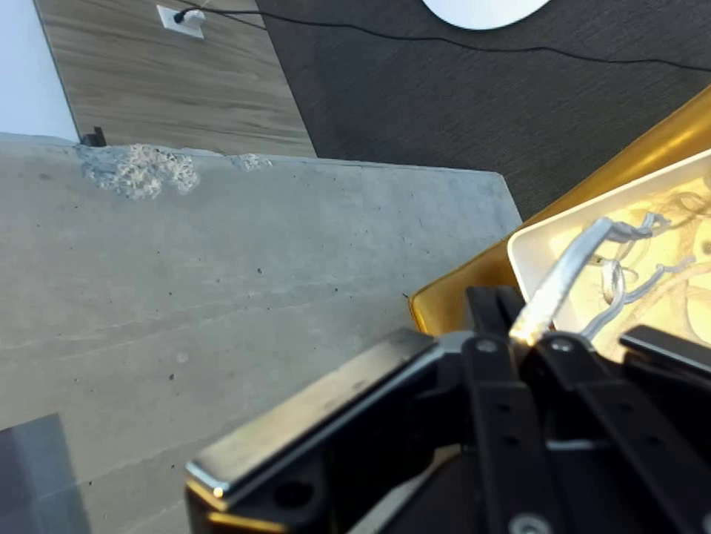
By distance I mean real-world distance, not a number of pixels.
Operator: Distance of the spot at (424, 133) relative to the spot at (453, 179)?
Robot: Between the spot at (453, 179) and the spot at (424, 133), the distance is 568 millimetres.
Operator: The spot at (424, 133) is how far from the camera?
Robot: The spot at (424, 133) has a depth from the camera of 1936 millimetres.
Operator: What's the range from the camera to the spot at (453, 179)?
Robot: The z-distance from the camera to the spot at (453, 179) is 1425 millimetres.
